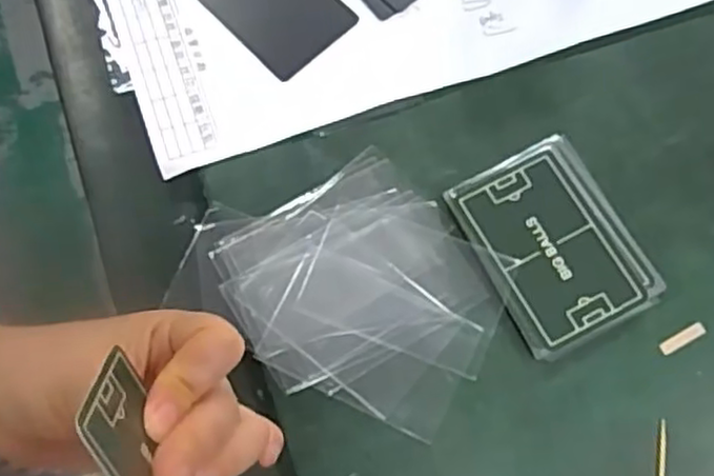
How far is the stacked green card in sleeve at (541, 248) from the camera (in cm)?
33.0
